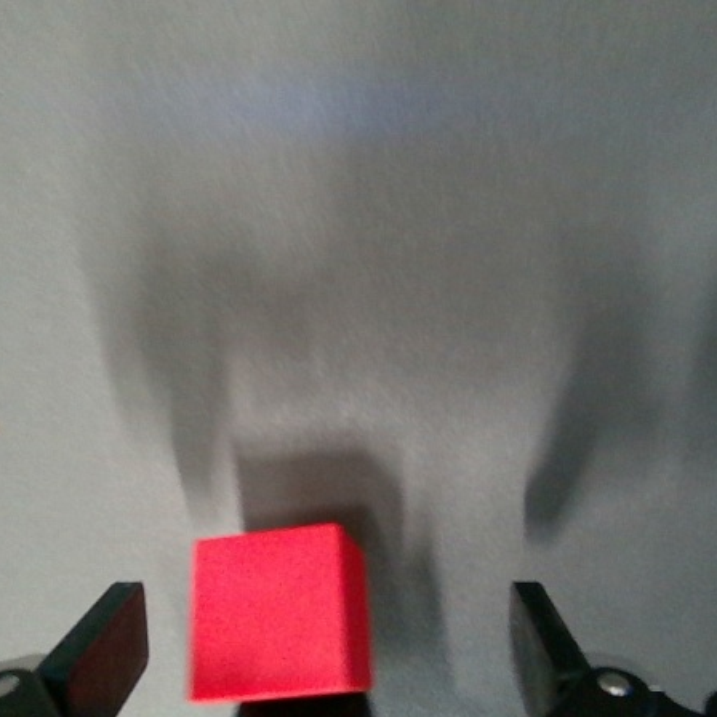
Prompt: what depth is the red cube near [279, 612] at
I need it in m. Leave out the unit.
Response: 0.138

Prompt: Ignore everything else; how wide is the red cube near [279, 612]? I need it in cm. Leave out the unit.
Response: 4.3

